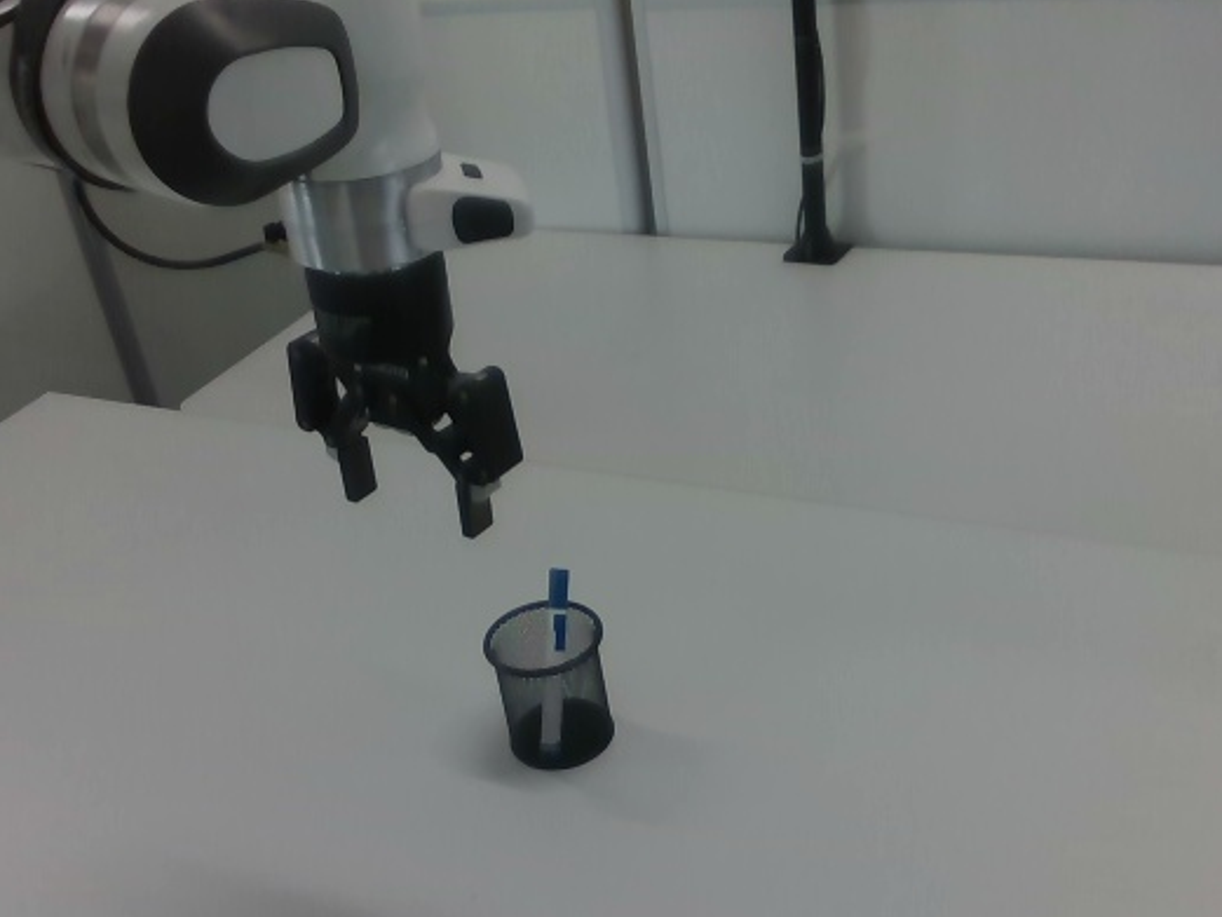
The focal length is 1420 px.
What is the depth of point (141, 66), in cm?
60.3
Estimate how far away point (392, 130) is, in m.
0.70
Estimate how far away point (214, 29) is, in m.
0.61
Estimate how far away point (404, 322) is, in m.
0.76
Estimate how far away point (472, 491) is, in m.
0.81
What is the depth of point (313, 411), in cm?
84.7
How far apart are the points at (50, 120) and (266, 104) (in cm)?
10.9
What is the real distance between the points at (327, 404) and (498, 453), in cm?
13.6
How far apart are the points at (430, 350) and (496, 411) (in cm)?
4.8
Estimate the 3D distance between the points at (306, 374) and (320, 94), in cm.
21.8
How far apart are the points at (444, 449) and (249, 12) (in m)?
0.26
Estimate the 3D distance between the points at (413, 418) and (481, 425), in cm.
4.5
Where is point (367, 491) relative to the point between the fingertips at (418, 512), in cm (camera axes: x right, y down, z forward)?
-3.5, -1.4, 2.2
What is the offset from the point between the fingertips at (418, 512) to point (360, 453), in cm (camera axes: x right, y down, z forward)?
-3.7, -3.6, 0.8
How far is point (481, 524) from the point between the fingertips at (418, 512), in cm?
5.6
